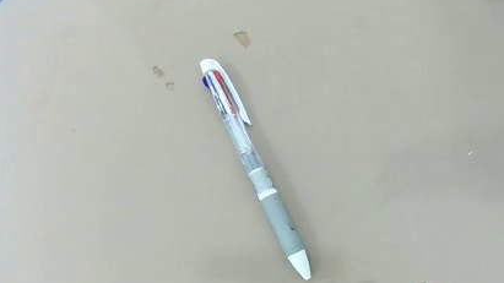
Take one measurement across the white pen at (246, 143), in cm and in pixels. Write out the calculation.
True span ≈ 14.2 cm
Opposite edges: (207, 59), (309, 279)
Span in pixels = sqrt((309 - 207)^2 + (279 - 59)^2) = 242 px
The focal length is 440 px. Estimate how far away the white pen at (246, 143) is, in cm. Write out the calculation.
Distance = focal length * true span / span in pixels = 440 * 14.2 / 242 = 25.8 cm
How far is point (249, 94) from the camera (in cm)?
26.0
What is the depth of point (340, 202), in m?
0.245
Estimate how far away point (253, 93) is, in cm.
26.0
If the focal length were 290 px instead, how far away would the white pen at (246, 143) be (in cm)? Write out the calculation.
Distance = focal length * true span / span in pixels = 290 * 14.2 / 242 = 17.0 cm
